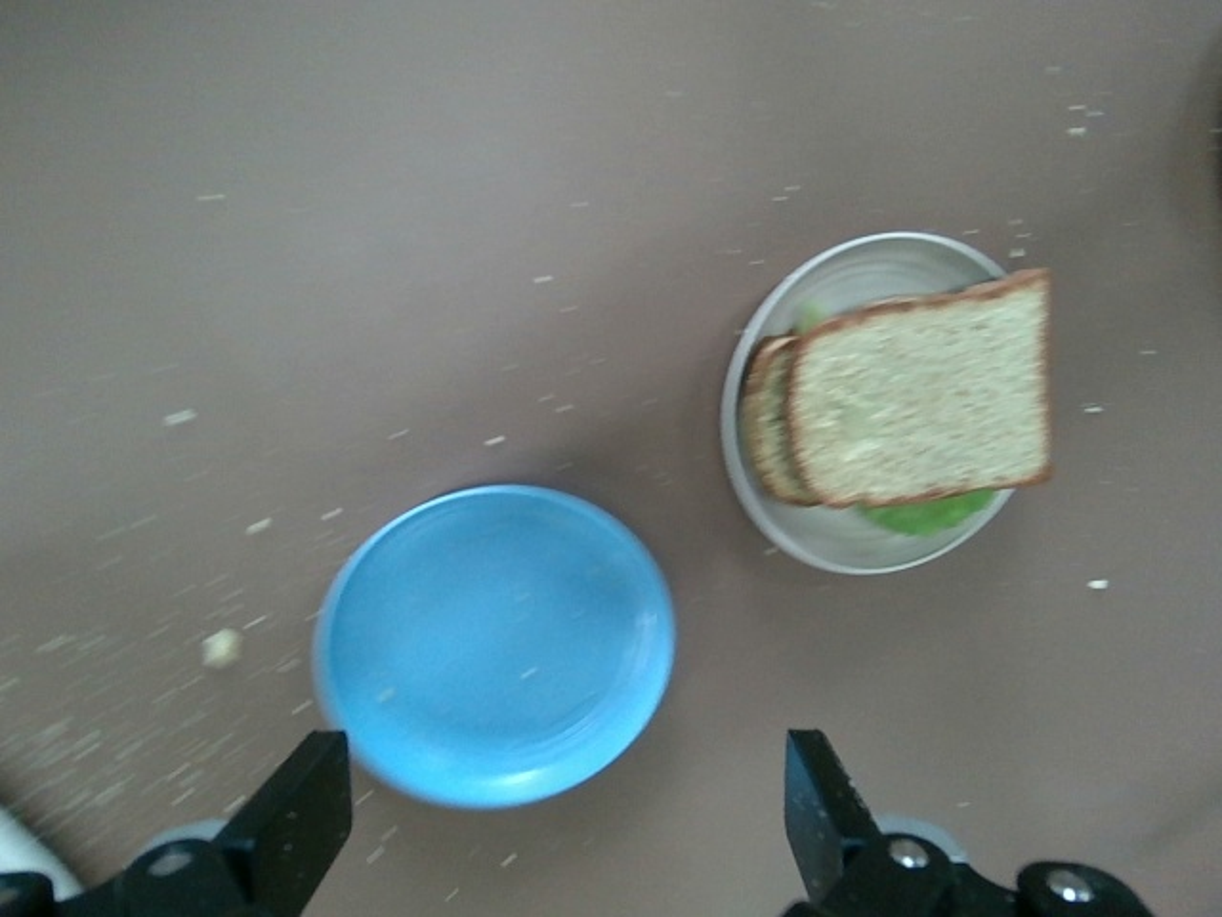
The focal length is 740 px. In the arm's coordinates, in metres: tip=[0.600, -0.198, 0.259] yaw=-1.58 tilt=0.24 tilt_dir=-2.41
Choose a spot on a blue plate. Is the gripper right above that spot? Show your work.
Blue plate: pixel (493, 640)
Spot straight below the gripper: (522, 458)
Offset right in the image ≈ -0.023 m
Offset up in the image ≈ -0.106 m
Image right, in the arm's axes = (cos(yaw), sin(yaw)) = (cos(-1.58), sin(-1.58)) = (-0.009, -1.000)
Image up, in the arm's axes = (-sin(yaw), cos(yaw)) = (1.000, -0.009)
Move = offset right · image right + offset up · image up = -0.023 · (-0.009, -1.000) + (-0.106) · (1.000, -0.009) = (-0.106, 0.024) m
Goal = tip + move = (0.600, -0.198) + (-0.106, 0.024) = (0.494, -0.174) m
Distance to move = √((-0.106)² + 0.024²) = 0.109 m
Lined up (within 0.02 m)? 0.109 ≥ 0.02, so no
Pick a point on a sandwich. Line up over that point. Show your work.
Sandwich: pixel (917, 394)
Spot straight below the gripper: (522, 458)
Offset right in the image ≈ 0.202 m
Offset up in the image ≈ 0.037 m
Image right, in the arm's axes = (cos(yaw), sin(yaw)) = (cos(-1.58), sin(-1.58)) = (-0.009, -1.000)
Image up, in the arm's axes = (-sin(yaw), cos(yaw)) = (1.000, -0.009)
Move = offset right · image right + offset up · image up = 0.202 · (-0.009, -1.000) + 0.037 · (1.000, -0.009) = (0.035, -0.202) m
Goal = tip + move = (0.600, -0.198) + (0.035, -0.202) = (0.635, -0.400) m
Distance to move = √(0.035² + (-0.202)²) = 0.205 m
Lined up before moving (within 0.02 m)? 0.205 ≥ 0.02, so no
